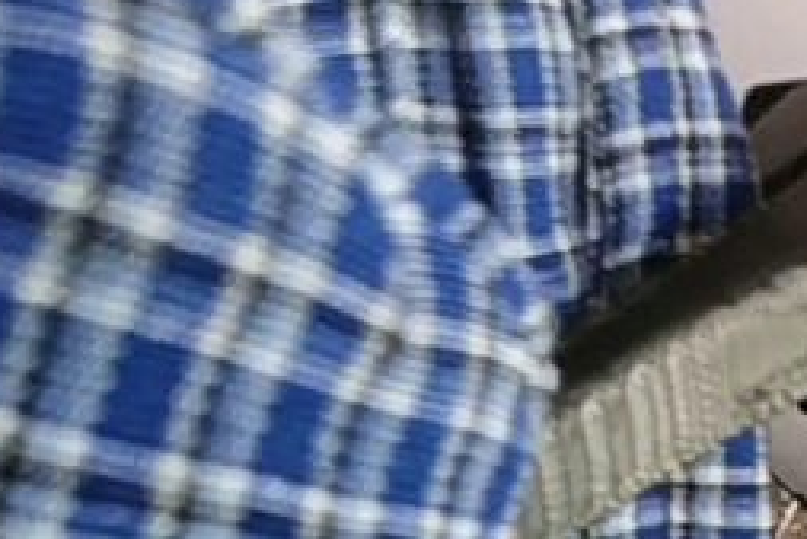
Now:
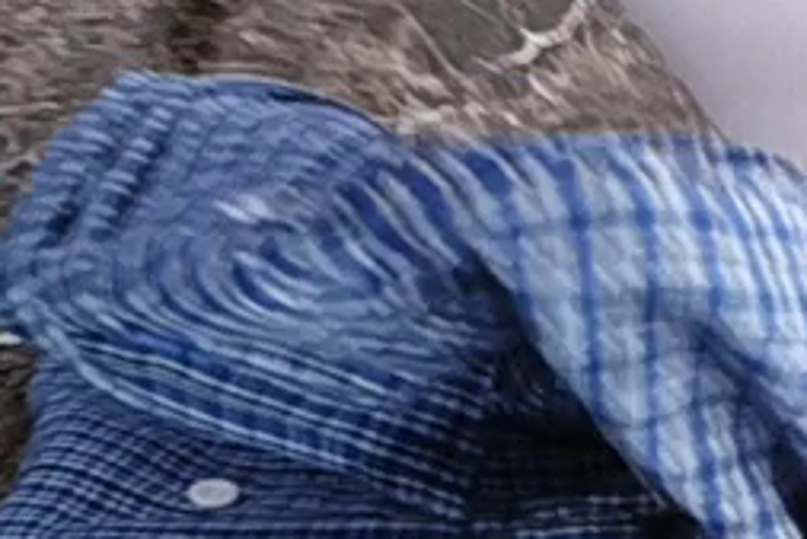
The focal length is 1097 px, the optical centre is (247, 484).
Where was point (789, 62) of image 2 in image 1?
hidden
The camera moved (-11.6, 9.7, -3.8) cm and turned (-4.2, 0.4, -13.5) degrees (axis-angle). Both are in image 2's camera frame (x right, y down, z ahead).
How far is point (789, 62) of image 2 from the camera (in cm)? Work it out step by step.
Match in image 1: hidden, so can't triangulate
Depth ≈ 63.5 cm
